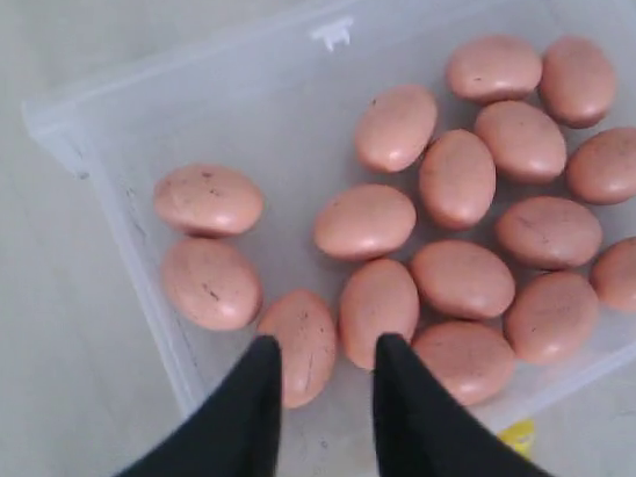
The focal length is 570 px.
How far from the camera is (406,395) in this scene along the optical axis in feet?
0.305

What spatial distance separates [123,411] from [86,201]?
0.122 m

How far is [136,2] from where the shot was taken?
14.89 inches

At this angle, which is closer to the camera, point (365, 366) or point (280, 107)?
point (365, 366)

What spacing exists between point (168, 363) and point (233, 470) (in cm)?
25.5

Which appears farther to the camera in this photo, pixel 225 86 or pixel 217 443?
pixel 225 86

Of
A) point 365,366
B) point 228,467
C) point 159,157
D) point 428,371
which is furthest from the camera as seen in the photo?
point 159,157

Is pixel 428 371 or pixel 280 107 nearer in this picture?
pixel 428 371

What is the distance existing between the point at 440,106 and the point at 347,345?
0.571 ft

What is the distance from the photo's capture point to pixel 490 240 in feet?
1.126

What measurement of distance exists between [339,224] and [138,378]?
5.43 inches

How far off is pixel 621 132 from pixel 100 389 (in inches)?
12.82

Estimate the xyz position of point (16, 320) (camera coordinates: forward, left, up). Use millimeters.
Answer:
(320, 165, -45)

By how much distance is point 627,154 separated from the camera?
323 millimetres

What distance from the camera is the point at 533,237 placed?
31.0cm

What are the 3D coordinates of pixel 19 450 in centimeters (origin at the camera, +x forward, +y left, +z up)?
(30.4, 15.4, -11.0)

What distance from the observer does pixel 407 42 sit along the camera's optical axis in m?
0.383

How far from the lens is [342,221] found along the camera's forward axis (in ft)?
0.996

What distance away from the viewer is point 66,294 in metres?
0.325

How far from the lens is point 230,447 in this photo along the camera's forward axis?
3.09 inches

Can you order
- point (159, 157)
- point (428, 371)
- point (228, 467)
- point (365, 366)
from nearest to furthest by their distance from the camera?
1. point (228, 467)
2. point (428, 371)
3. point (365, 366)
4. point (159, 157)

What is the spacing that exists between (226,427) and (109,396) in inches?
10.12

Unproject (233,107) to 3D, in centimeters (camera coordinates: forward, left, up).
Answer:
(36.2, 5.3, 8.3)
